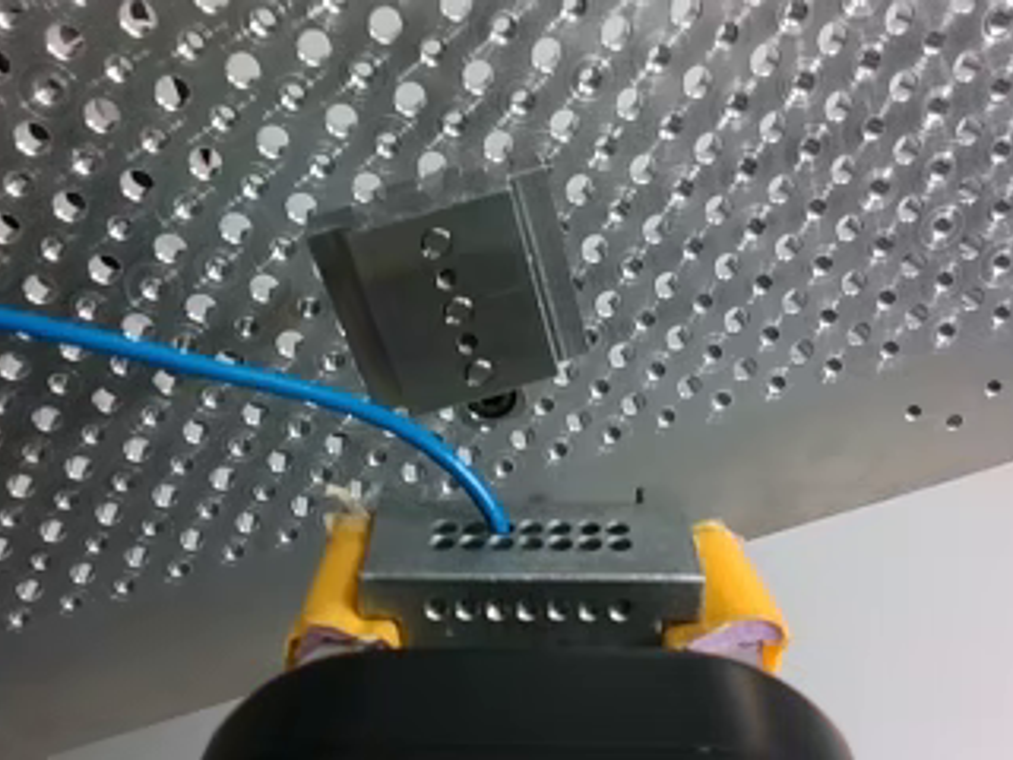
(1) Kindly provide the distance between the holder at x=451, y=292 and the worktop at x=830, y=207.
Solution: 17.2 cm.
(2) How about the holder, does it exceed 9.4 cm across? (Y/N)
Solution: N.
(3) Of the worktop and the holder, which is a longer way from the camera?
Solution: The worktop.
